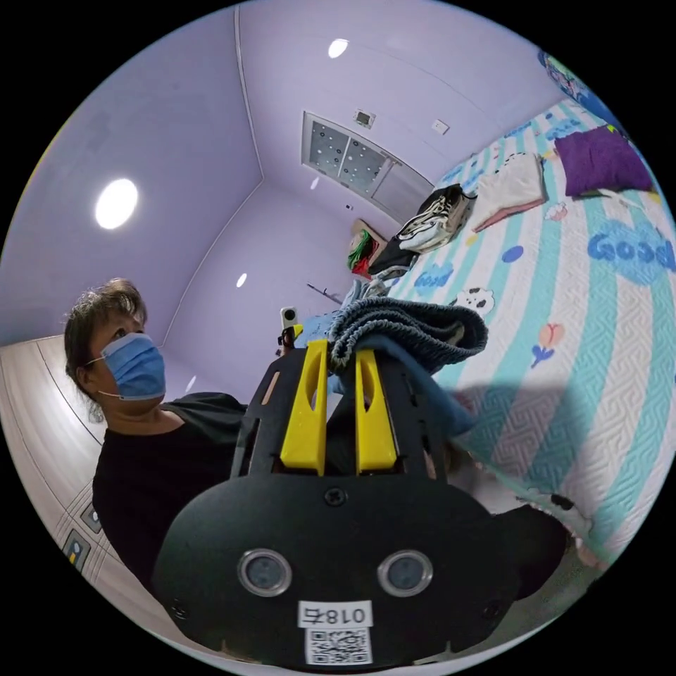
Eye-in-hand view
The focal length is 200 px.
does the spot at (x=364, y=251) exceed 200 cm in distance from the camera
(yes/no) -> Yes.
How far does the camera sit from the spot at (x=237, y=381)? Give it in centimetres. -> 359 cm.
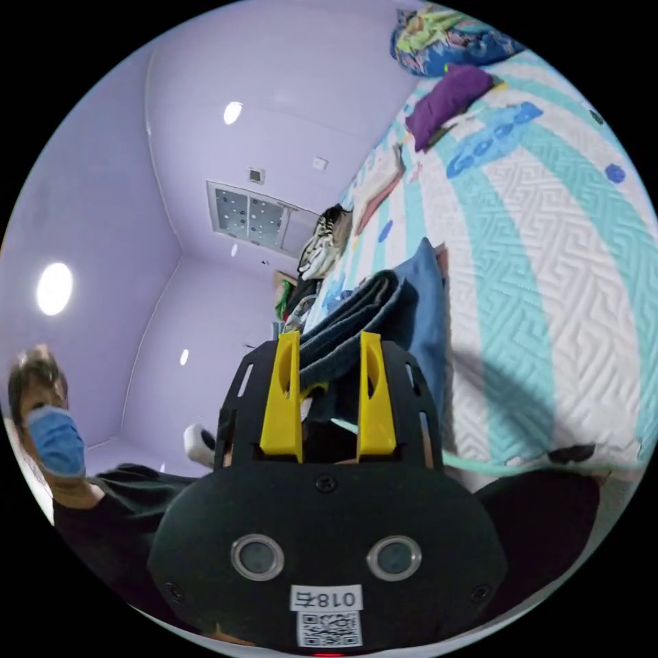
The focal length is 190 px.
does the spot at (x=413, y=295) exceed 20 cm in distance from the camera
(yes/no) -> Yes.
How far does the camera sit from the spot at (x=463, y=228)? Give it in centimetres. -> 23 cm.
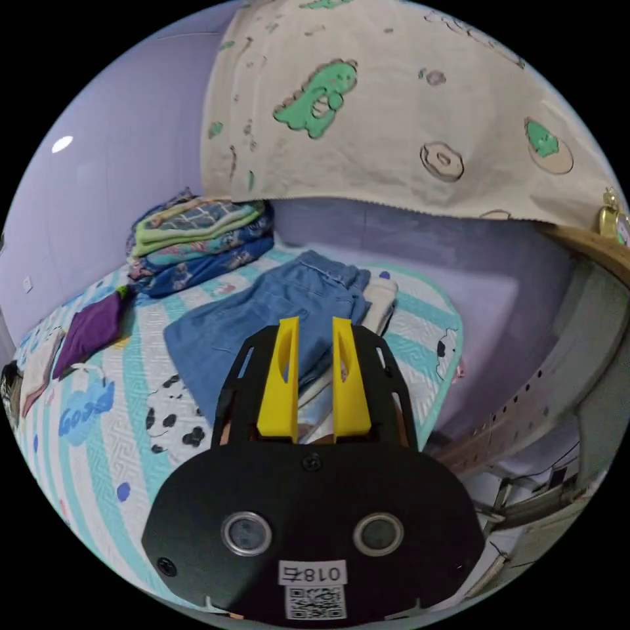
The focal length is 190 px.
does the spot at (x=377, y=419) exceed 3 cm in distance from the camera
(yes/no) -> Yes.
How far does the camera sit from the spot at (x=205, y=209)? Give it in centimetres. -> 75 cm.
